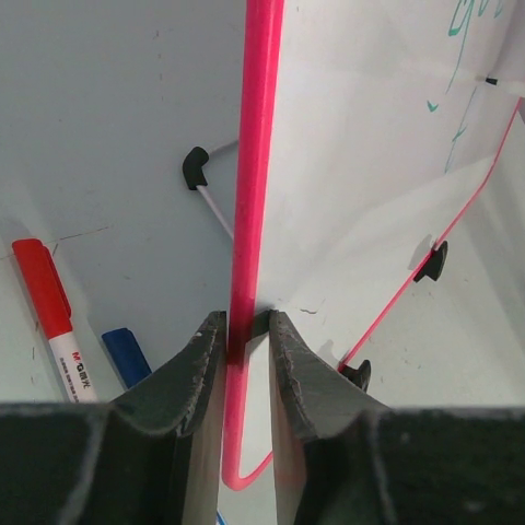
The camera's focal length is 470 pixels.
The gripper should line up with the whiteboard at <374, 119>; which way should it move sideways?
Right.
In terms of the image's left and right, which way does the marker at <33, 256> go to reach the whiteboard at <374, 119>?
Right.
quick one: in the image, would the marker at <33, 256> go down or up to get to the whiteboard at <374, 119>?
Up.
